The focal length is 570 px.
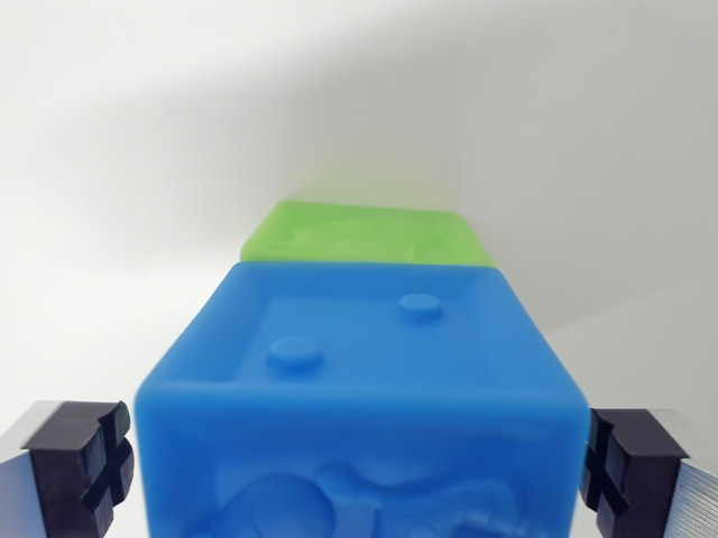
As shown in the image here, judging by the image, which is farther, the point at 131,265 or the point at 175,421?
the point at 131,265

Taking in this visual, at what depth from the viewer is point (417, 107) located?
15.4 cm

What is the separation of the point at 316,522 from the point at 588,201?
0.122 metres

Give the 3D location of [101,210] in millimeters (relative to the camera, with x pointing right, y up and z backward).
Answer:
(-76, 17, -164)

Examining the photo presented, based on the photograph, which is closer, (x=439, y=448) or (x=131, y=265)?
(x=439, y=448)

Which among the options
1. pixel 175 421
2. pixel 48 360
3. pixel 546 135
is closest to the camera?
pixel 175 421

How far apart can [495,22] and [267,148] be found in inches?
2.70

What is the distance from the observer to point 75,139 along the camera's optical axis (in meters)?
0.158

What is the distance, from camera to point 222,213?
16.4 cm

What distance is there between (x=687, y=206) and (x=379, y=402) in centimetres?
13.1

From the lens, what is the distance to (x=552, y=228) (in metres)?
0.164

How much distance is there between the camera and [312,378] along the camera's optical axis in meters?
0.072

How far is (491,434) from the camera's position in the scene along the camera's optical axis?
7.1 cm

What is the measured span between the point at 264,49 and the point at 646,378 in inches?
5.84

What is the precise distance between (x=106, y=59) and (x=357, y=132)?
0.069 metres

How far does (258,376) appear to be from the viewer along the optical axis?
0.073 metres

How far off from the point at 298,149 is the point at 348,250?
0.047 metres

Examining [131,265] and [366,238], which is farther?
[131,265]

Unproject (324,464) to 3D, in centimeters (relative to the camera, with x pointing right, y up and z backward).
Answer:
(-0.5, -2.5, -7.3)

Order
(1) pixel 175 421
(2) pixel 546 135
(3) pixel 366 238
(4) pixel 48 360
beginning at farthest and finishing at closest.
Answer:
1. (4) pixel 48 360
2. (2) pixel 546 135
3. (3) pixel 366 238
4. (1) pixel 175 421

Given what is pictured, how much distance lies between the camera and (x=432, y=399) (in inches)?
2.78

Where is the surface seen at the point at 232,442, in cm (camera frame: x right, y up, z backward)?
(-1.7, -2.1, -7.0)

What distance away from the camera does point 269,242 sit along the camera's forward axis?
0.408ft
